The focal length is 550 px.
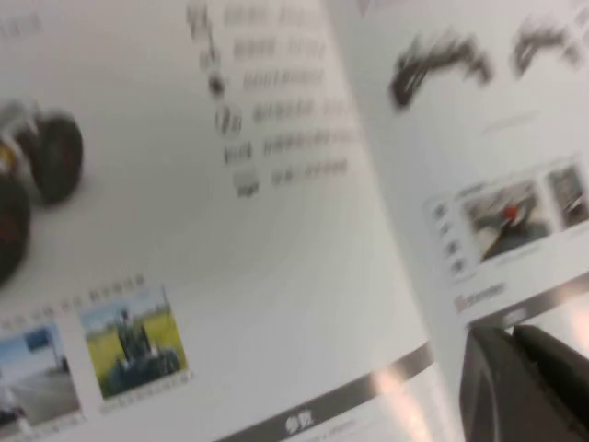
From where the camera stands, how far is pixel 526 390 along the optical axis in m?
0.084

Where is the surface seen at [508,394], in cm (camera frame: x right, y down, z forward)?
(3.3, 2.5, 8.4)

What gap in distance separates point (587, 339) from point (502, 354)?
208 mm

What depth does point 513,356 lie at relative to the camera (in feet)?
0.313

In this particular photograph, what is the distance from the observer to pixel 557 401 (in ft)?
0.273

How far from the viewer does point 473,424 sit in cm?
10.5

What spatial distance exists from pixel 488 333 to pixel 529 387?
21mm

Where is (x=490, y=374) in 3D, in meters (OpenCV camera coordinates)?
(0.033, 0.024, 0.092)

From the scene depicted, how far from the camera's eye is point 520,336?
0.346 feet

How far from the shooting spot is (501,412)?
0.271 ft

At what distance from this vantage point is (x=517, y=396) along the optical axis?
83 mm

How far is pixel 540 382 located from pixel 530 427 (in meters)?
0.014

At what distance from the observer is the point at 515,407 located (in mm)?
80

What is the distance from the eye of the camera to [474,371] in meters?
0.106

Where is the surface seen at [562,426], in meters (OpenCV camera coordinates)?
(0.036, 0.027, 0.075)
